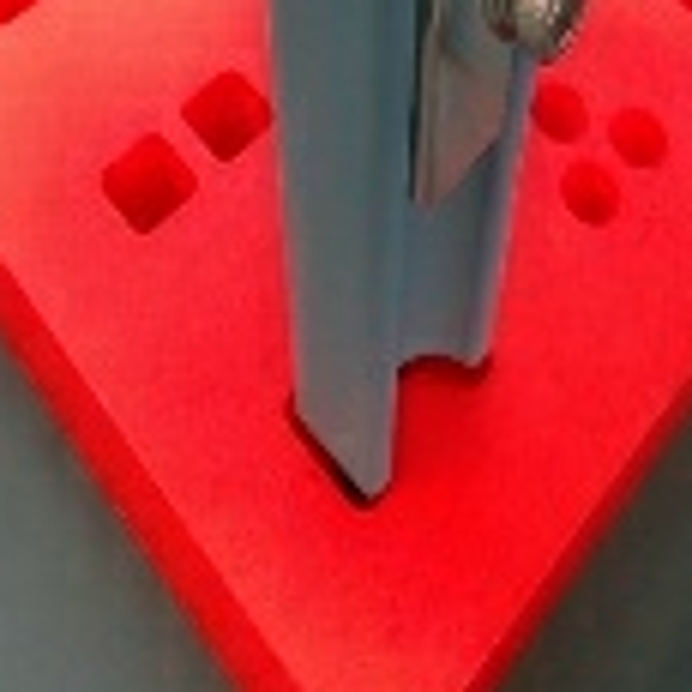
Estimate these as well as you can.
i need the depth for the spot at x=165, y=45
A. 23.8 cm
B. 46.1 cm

A

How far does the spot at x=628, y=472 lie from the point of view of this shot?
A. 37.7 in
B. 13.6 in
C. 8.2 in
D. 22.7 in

C

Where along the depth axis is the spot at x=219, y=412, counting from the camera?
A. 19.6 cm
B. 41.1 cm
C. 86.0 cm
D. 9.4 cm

A

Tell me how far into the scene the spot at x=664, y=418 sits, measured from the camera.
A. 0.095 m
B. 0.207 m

B

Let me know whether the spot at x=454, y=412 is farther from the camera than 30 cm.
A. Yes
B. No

B

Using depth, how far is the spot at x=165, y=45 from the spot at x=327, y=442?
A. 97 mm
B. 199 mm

A

